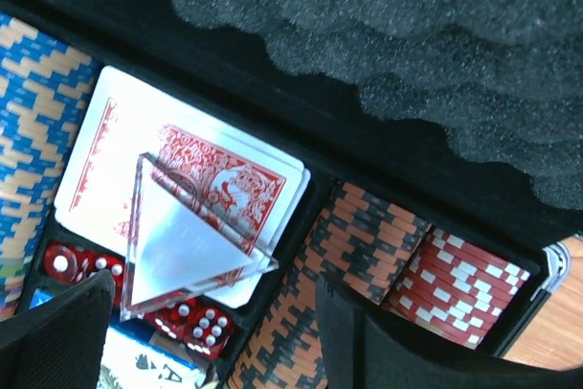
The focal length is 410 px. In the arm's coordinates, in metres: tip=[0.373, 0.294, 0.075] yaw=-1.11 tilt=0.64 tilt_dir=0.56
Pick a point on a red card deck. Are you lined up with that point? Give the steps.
Red card deck: pixel (232, 183)
Where the gripper would land if it went straight down: (221, 262)
Error right in the image ~ 0.004 m
Error up in the image ~ 0.033 m
Image right, in the arm's axes = (cos(yaw), sin(yaw)) = (cos(-1.11), sin(-1.11)) = (0.445, -0.896)
Image up, in the arm's axes = (-sin(yaw), cos(yaw)) = (0.896, 0.445)
Move = error right * image right + error up * image up = 0.004 * (0.445, -0.896) + 0.033 * (0.896, 0.445) = (0.031, 0.011) m
Target = tip + move = (0.373, 0.294) + (0.031, 0.011) = (0.404, 0.305) m
Distance to move = sqrt(0.031**2 + 0.011**2) = 0.033 m
Lined up (within 0.02 m)? 0.033 >= 0.02, so no
